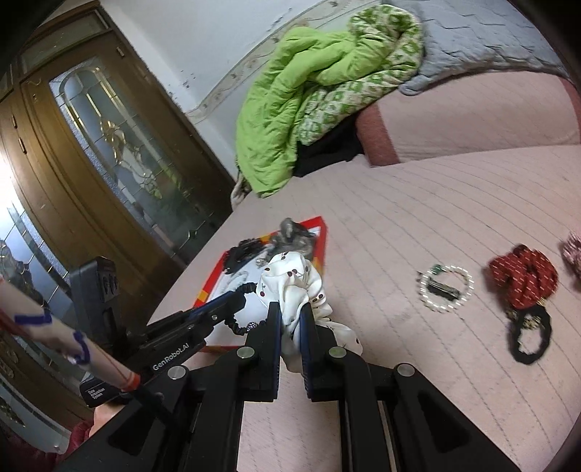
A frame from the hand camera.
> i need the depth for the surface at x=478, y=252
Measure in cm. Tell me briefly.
The surface at x=478, y=252 sits about 20.7 centimeters away.
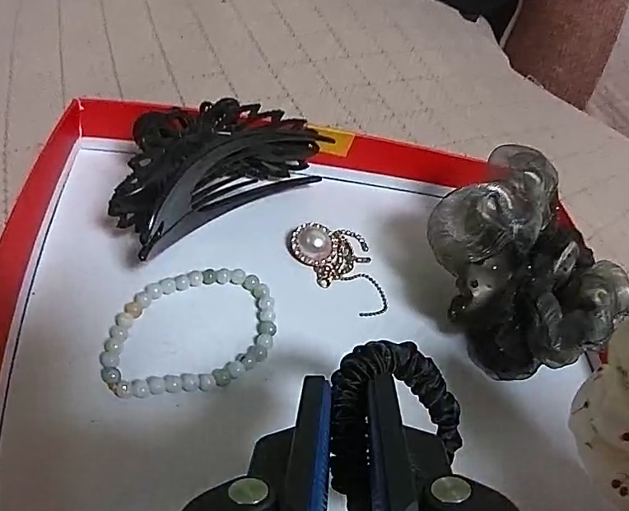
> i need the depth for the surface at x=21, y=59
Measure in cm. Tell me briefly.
The surface at x=21, y=59 sits about 27.0 centimeters away.
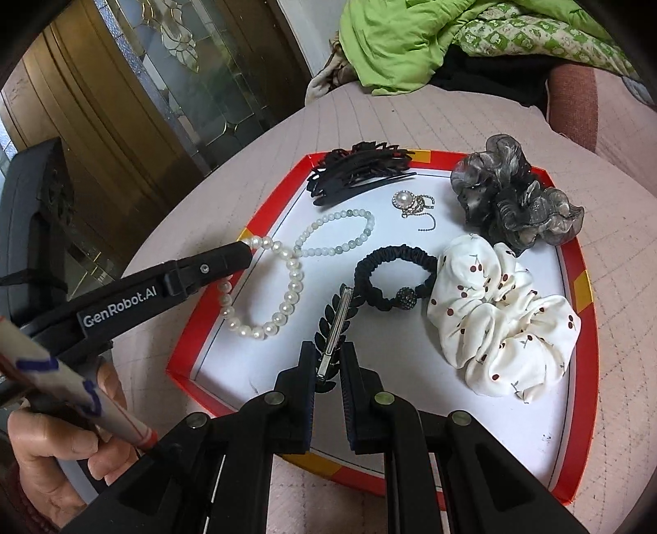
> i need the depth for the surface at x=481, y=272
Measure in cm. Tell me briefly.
The surface at x=481, y=272 sits about 11.6 centimeters away.
